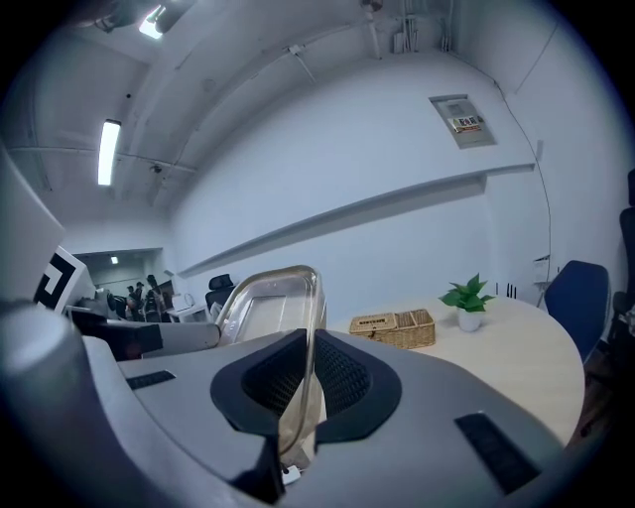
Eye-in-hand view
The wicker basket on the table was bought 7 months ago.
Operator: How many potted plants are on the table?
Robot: Just one
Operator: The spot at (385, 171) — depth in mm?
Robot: 977 millimetres
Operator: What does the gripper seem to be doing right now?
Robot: Holding a clear container
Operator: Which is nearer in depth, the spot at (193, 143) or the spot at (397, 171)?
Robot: The spot at (397, 171)
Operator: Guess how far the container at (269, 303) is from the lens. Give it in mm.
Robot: 150 millimetres
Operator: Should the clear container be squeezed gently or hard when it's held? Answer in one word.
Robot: Gently
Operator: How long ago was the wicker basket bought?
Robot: 7 months ago
